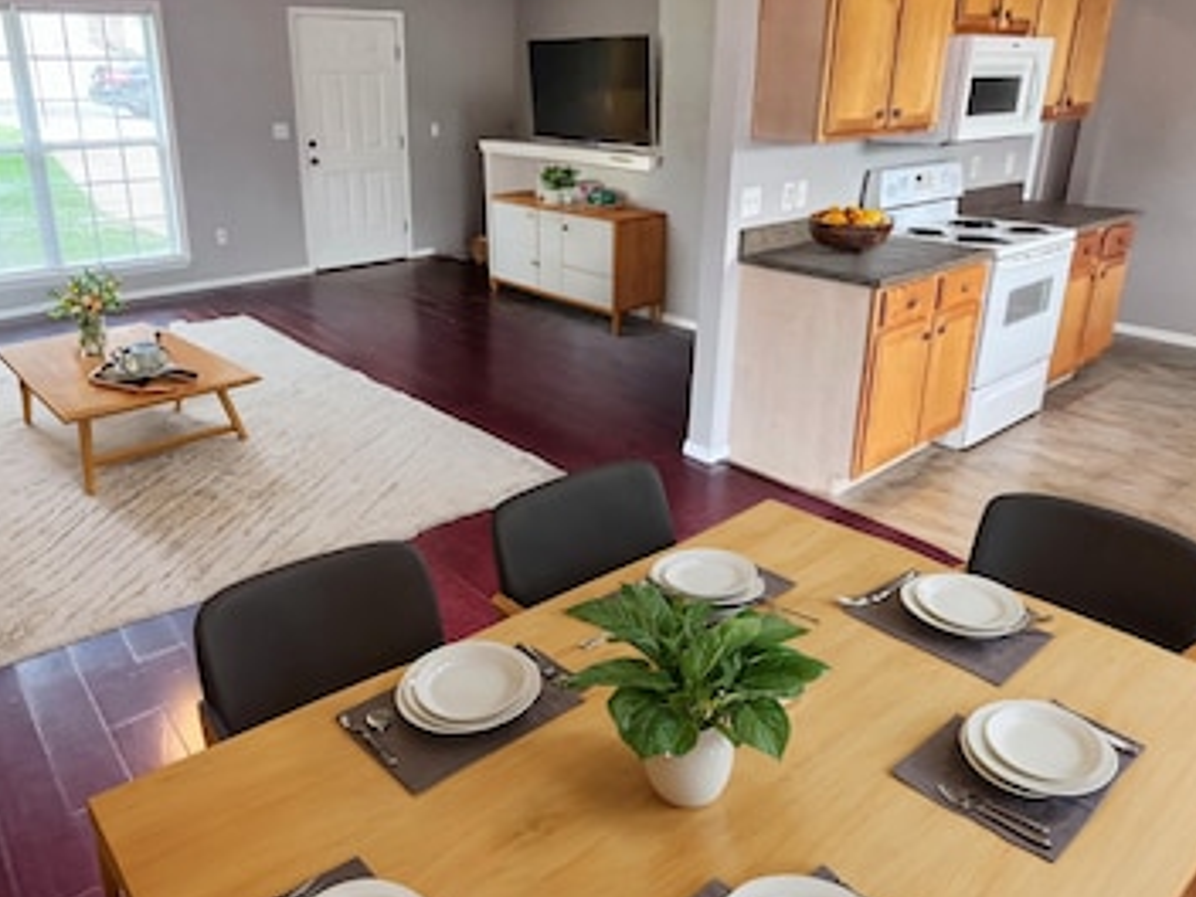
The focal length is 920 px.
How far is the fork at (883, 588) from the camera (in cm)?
167.3
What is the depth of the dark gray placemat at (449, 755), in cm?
130.7
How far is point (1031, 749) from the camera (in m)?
1.27
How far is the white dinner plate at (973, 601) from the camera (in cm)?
159.8
